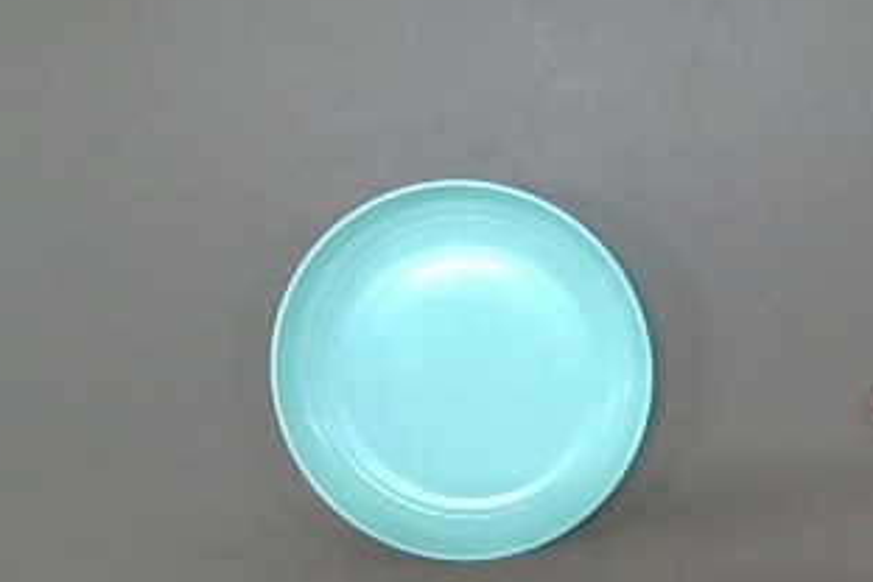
Operator: check: width of the green plate at (460, 367) < 9 cm?
Robot: Nope.
Operator: Camera distance of the green plate at (460, 367) in centimeters? Digits only.
Robot: 58.1
